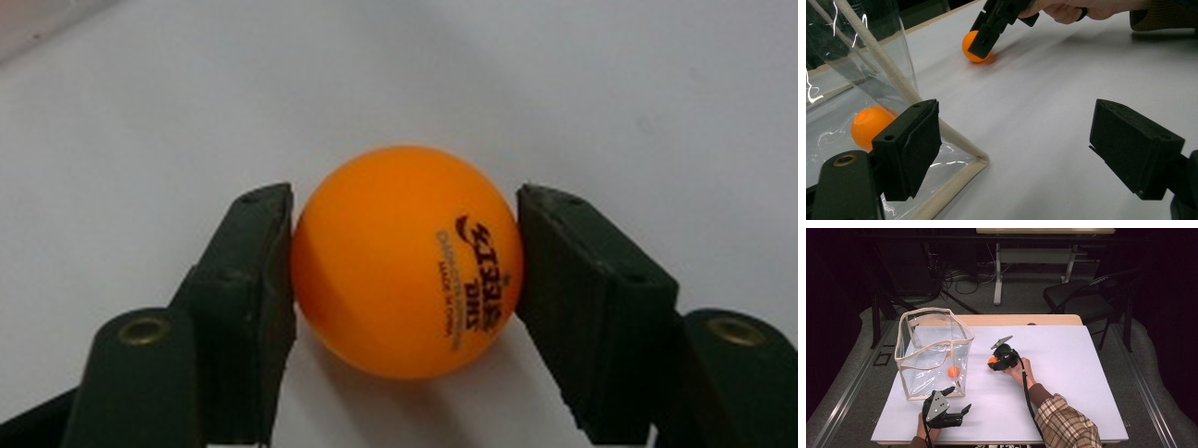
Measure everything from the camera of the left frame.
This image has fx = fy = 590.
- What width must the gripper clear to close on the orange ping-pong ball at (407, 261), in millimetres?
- ~33 millimetres
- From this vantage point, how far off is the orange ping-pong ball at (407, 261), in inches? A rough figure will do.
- ~3 inches
